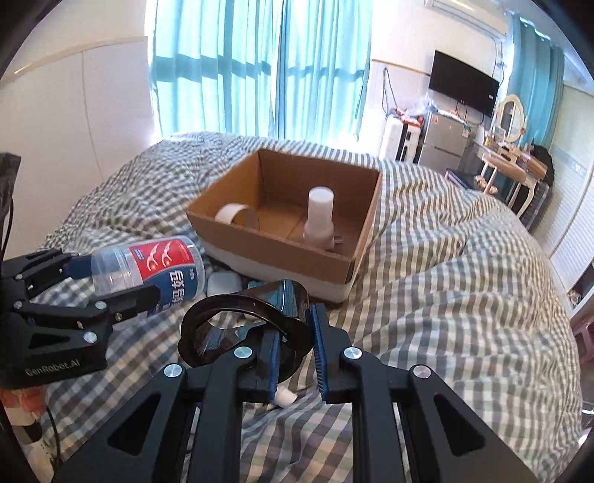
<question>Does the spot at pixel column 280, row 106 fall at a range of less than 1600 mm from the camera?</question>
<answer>No</answer>
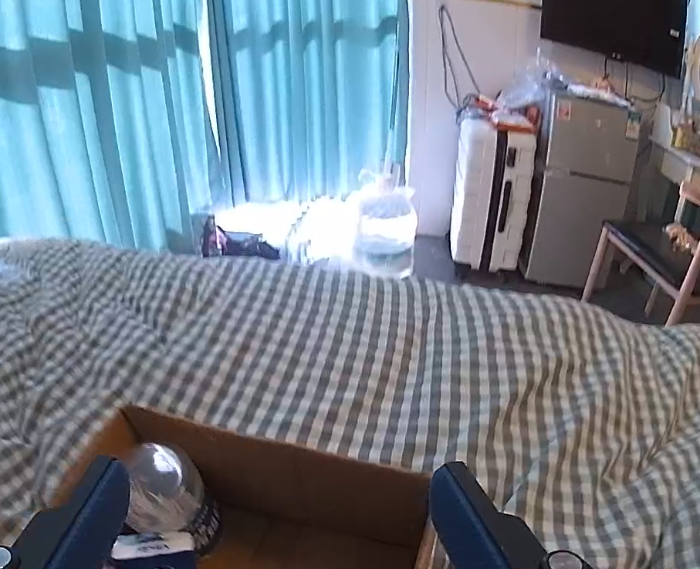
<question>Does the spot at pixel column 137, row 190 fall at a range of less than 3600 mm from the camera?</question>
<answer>Yes</answer>
